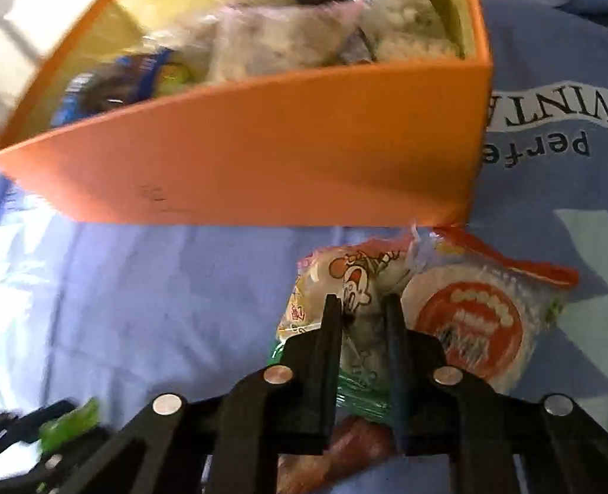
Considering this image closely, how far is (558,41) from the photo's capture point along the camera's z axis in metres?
0.188

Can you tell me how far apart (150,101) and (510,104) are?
214 mm

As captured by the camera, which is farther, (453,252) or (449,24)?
(449,24)

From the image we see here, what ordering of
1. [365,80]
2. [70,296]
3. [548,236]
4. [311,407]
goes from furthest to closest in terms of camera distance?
[70,296] > [548,236] > [365,80] > [311,407]

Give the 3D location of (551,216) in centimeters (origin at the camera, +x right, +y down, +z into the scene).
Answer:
(13.2, -1.4, 16.1)

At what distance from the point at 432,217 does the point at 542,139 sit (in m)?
0.092

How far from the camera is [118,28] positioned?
0.972 ft

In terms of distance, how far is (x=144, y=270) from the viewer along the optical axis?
0.246 meters

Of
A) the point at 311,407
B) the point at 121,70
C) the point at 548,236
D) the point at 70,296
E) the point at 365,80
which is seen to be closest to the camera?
the point at 311,407

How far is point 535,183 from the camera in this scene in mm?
171

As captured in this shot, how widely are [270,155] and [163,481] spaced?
4.86 inches

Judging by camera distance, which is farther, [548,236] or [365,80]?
[548,236]

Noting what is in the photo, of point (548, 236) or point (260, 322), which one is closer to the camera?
point (548, 236)

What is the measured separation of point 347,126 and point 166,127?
0.074 metres

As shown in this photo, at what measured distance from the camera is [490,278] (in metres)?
0.154

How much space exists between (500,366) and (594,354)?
2.23 inches

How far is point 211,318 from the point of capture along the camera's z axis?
21.4cm

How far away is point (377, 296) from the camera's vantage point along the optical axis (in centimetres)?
12.2

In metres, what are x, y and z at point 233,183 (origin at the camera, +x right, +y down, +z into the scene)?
(-0.035, -0.030, 0.173)

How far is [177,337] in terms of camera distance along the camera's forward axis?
0.217 meters

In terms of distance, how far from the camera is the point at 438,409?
0.068 m

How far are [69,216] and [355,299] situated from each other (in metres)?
0.293

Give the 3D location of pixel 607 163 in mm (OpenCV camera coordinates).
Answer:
(179, -47, 155)
